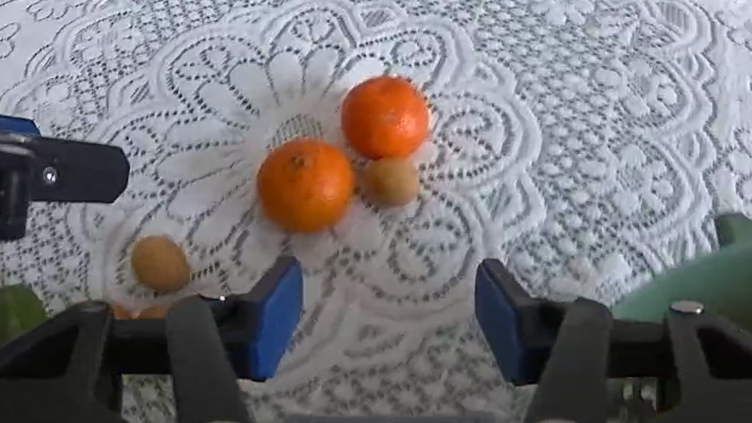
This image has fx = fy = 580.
To push the small brown fruit at (392, 180) toward the green fruit at (17, 308), should I put my hand on the left or right side of the small brown fruit at (392, 180), as seen from the camera?
right

If a vertical crop line were drawn between the small brown fruit at (392, 180) and the green fruit at (17, 308), which side, right or left, should you keep to retain the small brown fruit at (392, 180)?
right

